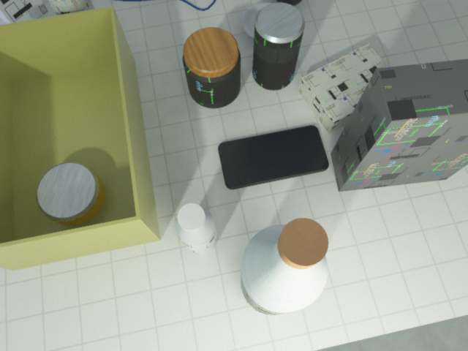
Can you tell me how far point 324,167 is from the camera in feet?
1.899

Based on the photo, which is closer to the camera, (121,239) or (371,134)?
(371,134)

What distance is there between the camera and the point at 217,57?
21.29 inches

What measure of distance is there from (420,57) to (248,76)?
279mm

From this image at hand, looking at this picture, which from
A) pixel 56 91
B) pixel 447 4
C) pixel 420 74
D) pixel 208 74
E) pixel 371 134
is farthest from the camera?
pixel 447 4

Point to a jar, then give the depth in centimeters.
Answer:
(212,67), 53.5 centimeters

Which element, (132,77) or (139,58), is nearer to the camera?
(132,77)

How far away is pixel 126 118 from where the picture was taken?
48.4cm

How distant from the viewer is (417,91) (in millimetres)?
385

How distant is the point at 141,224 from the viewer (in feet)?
1.517

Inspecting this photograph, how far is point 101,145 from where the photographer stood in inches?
23.65

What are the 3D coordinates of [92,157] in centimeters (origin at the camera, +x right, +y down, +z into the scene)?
(-20.8, -2.6, 59.5)

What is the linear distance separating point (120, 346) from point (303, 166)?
341 millimetres

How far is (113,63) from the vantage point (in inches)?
25.46

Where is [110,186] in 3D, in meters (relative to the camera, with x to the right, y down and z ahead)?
(-0.176, 0.015, 0.579)

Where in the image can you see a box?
(339,85)

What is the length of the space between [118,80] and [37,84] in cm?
12.7

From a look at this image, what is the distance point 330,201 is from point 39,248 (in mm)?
378

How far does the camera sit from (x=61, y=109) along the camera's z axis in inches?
24.53
